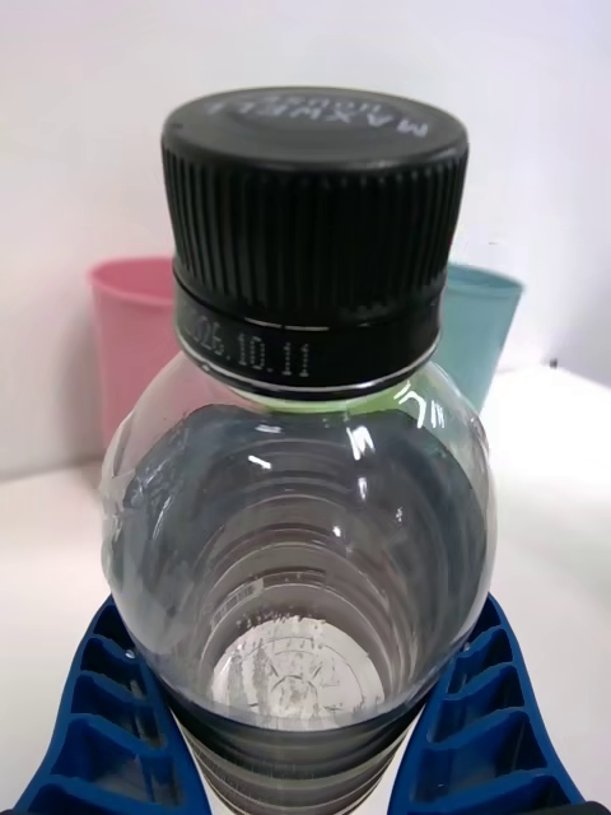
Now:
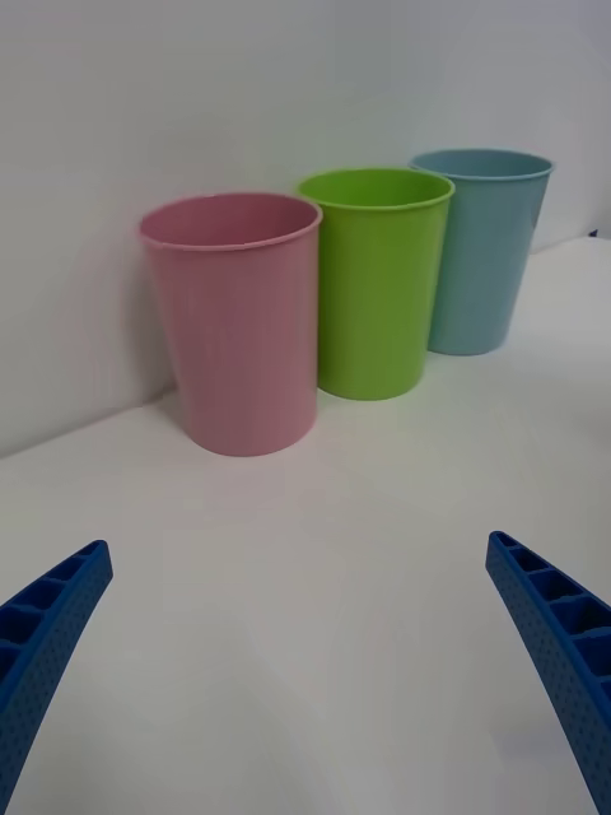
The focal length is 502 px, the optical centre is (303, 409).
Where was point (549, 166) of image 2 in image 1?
[521, 288]
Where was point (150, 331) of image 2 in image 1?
[87, 388]
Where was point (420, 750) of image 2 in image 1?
out of view
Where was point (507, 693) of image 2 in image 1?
out of view
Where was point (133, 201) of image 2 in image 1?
[93, 249]
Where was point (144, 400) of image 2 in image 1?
[65, 464]
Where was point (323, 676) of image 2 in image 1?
out of view
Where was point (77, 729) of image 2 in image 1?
out of view
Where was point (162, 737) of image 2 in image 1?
out of view
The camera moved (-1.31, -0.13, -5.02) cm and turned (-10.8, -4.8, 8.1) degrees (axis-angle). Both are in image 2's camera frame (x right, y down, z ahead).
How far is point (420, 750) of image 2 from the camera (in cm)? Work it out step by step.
Match in image 1: out of view, so can't triangulate
Depth by eye ≈ 30.6 cm
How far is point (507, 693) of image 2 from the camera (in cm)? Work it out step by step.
Match in image 1: out of view, so can't triangulate
Depth by eye ≈ 33.0 cm
